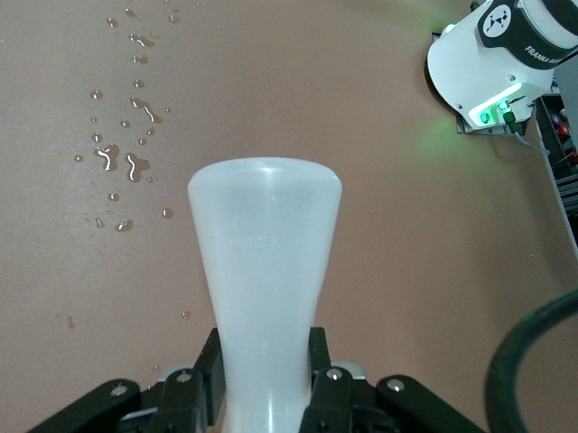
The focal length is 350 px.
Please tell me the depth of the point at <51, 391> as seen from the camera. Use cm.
28.0 centimeters.
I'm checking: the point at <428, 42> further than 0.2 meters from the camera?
Yep.
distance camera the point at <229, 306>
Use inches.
5.3 inches.
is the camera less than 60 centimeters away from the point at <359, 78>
Yep.
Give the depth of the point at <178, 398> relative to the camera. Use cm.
10.4 centimeters.
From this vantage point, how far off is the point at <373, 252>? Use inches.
16.9 inches.
